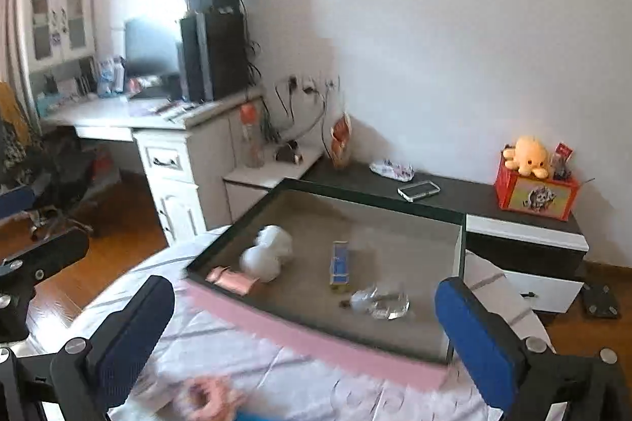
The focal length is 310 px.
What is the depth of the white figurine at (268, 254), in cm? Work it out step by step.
Real size ≈ 4.1 cm
Edge pixels: (254, 244), (282, 265)
Size in the image = √((282 − 254)² + (265 − 244)²) = 35 px
Distance = focal length × real size ÷ size in the image = 310 × 4.1 ÷ 35 = 36.3 cm
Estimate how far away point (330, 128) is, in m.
1.364
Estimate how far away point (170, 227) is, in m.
1.305
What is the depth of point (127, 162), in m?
2.136
